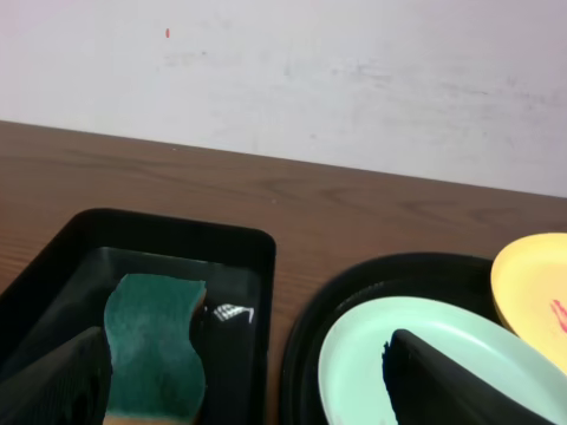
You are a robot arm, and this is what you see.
Where should a robot be, left or right of the yellow plate located at 556,269, to pull it away from the side edge of the picture it's nearest? Format: JSON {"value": "left"}
Moving sideways at a steady speed, the yellow plate located at 556,269 would exit the picture quickest by heading which way, right or left? Format: JSON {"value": "right"}
If the camera swivels sideways, in which direction, right or left, does the tray located at 112,242 get centred before it is lost? Format: JSON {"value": "left"}
